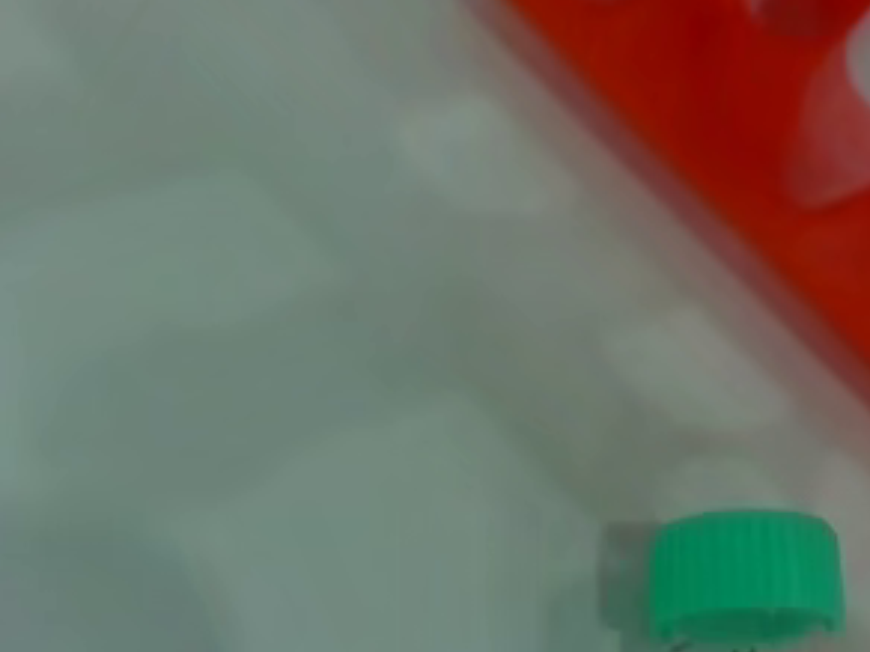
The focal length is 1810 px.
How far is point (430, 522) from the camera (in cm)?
19.8
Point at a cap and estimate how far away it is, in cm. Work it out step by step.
Location: (749, 576)
Opposite edges: (651, 577), (841, 577)
Size in the image = 841 - 651 = 190 px
Physical size ≈ 1.9 cm
Depth = focal length · physical size / size in the image = 1810 · 1.9 / 190 = 18.1 cm
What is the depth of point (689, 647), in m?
0.191
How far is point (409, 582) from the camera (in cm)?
19.5
